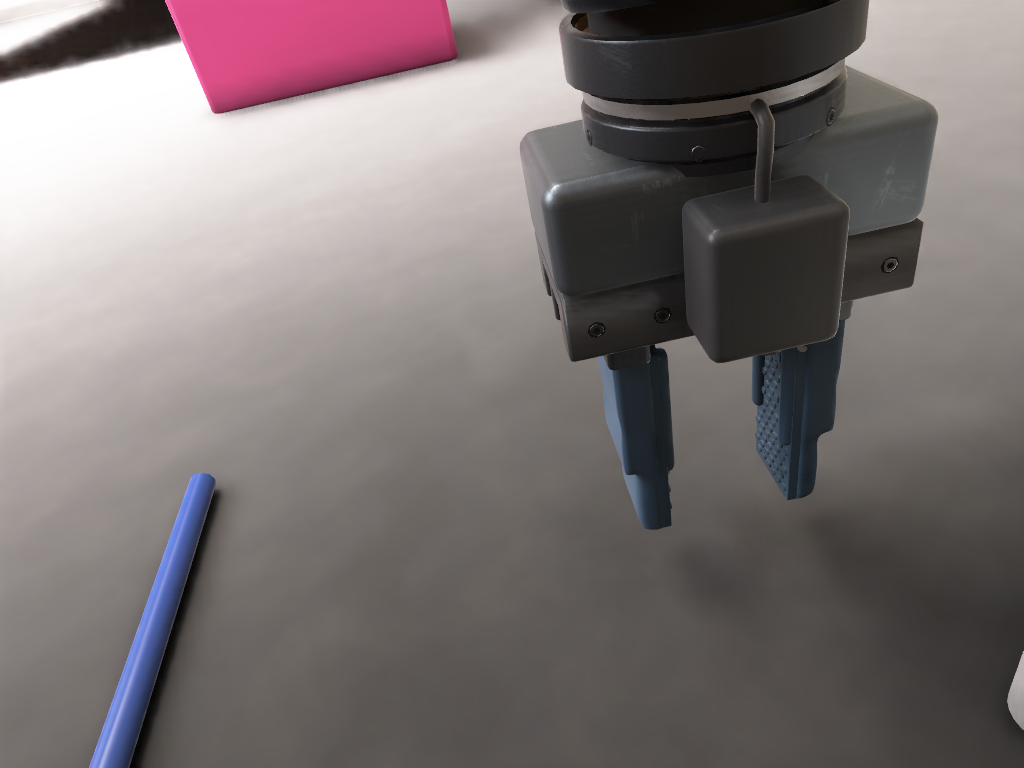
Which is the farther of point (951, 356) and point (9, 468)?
point (9, 468)

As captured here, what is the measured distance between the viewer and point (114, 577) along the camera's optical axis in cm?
32.3

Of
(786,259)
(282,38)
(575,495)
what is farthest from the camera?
(282,38)

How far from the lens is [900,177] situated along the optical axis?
17.4 cm

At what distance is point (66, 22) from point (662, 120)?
3445 millimetres

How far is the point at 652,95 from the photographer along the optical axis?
0.503 ft

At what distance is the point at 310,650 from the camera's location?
0.893 ft

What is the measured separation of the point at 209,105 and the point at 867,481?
1026mm

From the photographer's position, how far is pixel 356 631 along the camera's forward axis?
0.903ft

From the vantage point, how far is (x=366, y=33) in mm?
987

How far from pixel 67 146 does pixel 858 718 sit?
1199 millimetres

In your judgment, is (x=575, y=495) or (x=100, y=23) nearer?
(x=575, y=495)

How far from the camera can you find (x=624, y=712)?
0.758 feet

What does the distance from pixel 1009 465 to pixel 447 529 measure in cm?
22.5

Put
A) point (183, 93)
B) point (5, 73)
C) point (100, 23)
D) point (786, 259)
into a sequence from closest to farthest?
point (786, 259) < point (183, 93) < point (5, 73) < point (100, 23)

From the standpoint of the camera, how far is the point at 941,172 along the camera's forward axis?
1.586ft

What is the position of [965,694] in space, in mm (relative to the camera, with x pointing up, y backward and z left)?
(-93, -216, -136)

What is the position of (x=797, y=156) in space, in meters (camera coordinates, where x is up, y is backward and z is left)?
(0.053, -0.168, -0.067)

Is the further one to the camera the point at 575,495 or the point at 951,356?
the point at 951,356

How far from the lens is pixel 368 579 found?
0.295 m

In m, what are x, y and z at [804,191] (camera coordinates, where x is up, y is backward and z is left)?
(0.043, -0.162, -0.066)

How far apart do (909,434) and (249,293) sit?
1.435ft

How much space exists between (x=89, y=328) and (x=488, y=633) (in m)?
0.430
